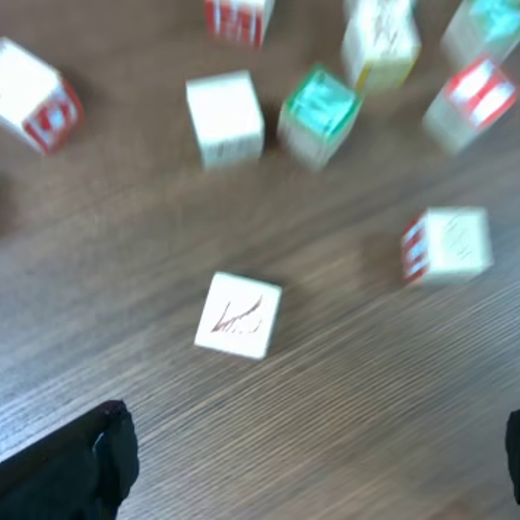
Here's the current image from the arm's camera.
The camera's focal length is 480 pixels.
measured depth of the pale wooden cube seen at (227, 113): 8.8 inches.
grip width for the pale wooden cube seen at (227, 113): 1.2 inches.
